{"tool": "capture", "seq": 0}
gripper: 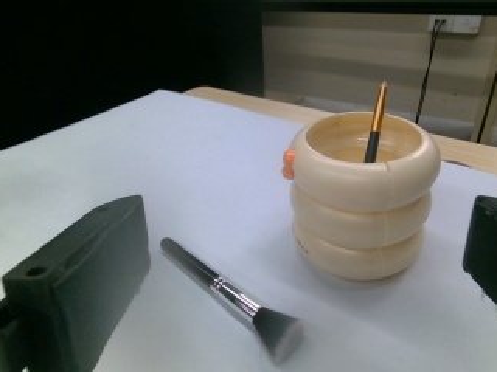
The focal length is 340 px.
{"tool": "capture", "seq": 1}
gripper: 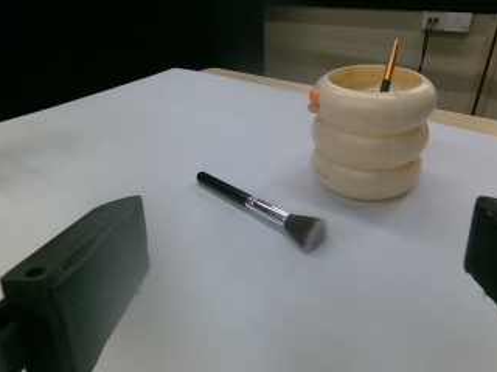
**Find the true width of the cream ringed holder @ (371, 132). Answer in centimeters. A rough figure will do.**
9

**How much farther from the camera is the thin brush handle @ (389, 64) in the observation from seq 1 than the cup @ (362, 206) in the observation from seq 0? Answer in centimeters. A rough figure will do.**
10

